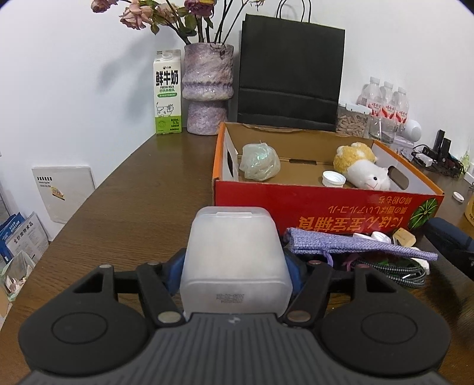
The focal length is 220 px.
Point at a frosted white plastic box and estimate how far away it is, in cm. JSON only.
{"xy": [234, 270], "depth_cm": 10.7}
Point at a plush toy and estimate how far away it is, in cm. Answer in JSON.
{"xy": [354, 160], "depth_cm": 34.3}
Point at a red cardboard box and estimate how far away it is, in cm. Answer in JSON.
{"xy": [296, 199], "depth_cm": 20.9}
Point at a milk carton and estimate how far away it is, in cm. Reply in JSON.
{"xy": [166, 64], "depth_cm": 47.2}
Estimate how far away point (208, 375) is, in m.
0.037
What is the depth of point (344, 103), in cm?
49.6
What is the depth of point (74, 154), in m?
0.717
